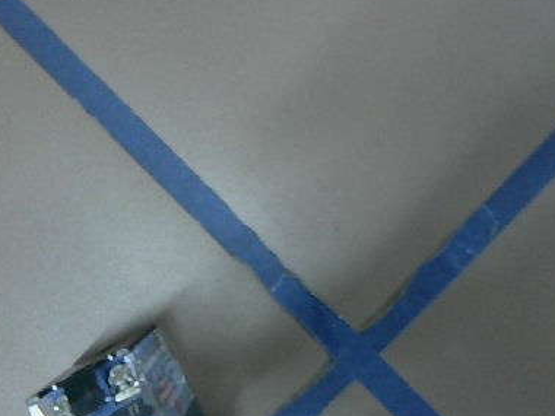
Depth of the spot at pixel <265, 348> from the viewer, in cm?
It's about 20.1 cm away.
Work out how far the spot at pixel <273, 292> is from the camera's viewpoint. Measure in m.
0.200 m, roughly.
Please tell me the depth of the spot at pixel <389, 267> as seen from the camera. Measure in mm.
I'd estimate 200 mm.
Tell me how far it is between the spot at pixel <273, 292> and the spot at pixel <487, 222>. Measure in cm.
6.7 cm or so.
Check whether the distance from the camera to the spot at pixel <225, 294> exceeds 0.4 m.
no
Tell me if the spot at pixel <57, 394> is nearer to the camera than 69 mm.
no
